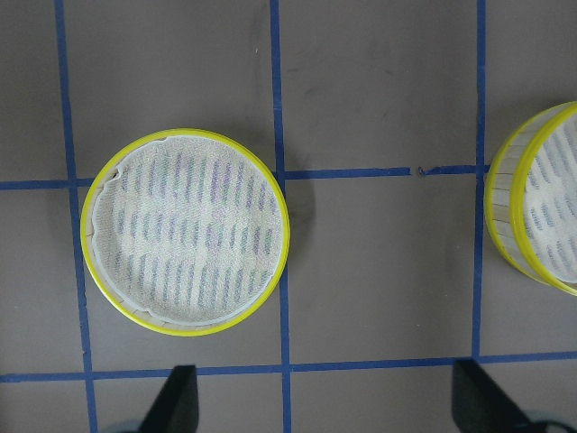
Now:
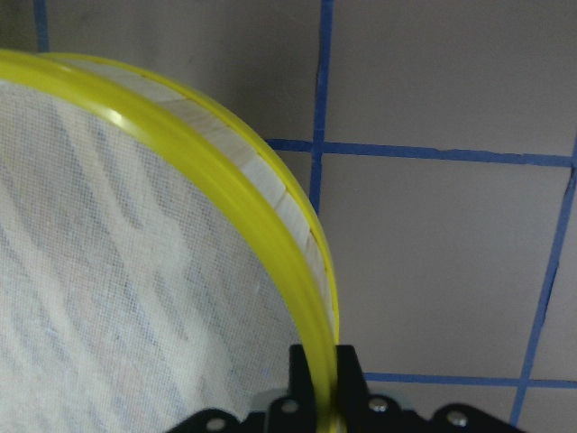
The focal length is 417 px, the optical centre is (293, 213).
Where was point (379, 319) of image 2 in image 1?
[537, 305]
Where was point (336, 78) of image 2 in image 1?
[491, 117]
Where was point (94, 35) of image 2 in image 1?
[315, 103]
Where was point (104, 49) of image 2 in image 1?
[322, 112]
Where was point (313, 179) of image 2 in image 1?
[478, 193]
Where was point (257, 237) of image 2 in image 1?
out of view
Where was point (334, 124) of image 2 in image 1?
[491, 150]
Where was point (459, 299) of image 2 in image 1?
out of view
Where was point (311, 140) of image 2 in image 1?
[475, 164]
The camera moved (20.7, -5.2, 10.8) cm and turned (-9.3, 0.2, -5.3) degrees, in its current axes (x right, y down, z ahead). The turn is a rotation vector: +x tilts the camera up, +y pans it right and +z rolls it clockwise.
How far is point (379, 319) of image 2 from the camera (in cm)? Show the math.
In image 1: (537, 305)
Lens distortion: small
Without the rotation = (537, 305) rotated by (9.3, -0.2, 5.3) degrees = (523, 257)
Shift in x = 523 − 379 = 144 px
Pixels from centre = 523 − 293 = 230 px
Depth = (focal length × move right − pixels from centre × move ahead) ÷ shift = (417 × 20.7 − 230 × 10.8) ÷ 144 = (8631.9 − 2484) ÷ 144 = 6147.9 ÷ 144 = 42.7 cm
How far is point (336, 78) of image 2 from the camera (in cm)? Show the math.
In image 1: (491, 117)
Lens distortion: small
Without the rotation = (491, 117) rotated by (9.3, -0.2, 5.3) degrees = (510, 63)
Shift in x = 510 − 336 = 174 px
Pixels from centre = 510 − 293 = 217 px
Depth = (focal length × move right − pixels from centre × move ahead) ÷ shift = (417 × 20.7 − 217 × 10.8) ÷ 174 = (8631.9 − 2343.6) ÷ 174 = 6288.3 ÷ 174 = 36.1 cm
